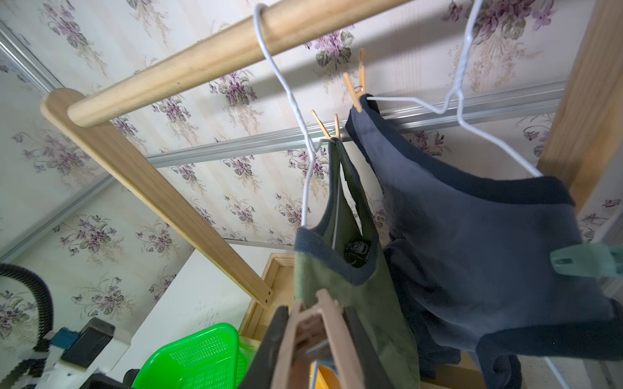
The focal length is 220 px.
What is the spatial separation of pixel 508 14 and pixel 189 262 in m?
1.06

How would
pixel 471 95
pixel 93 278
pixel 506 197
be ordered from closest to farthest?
pixel 506 197 < pixel 471 95 < pixel 93 278

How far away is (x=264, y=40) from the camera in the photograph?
0.16 m

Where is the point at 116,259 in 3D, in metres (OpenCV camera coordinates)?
(-0.645, 0.202, 0.744)

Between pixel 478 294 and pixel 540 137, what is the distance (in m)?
0.29

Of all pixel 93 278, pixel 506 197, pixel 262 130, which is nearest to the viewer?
pixel 506 197

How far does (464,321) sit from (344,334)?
0.23 meters

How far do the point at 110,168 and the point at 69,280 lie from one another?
23.16 inches

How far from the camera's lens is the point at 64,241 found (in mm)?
642

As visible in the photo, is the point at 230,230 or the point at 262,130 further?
the point at 230,230

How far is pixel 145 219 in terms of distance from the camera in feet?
2.69

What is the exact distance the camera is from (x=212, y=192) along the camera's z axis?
76.1cm

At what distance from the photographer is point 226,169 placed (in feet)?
2.15

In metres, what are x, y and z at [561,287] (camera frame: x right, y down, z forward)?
(0.153, 0.053, 0.132)

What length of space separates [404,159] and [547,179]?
13.7cm

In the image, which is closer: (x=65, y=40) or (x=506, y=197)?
(x=506, y=197)

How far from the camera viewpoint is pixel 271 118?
1.607 ft

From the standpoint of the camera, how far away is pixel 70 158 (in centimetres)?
65.0

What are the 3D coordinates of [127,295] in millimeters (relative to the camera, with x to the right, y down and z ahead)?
(-631, 322, 769)

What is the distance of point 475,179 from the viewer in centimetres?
17.7

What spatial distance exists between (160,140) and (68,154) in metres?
0.26

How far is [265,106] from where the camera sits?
476mm

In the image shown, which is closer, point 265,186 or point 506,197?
point 506,197
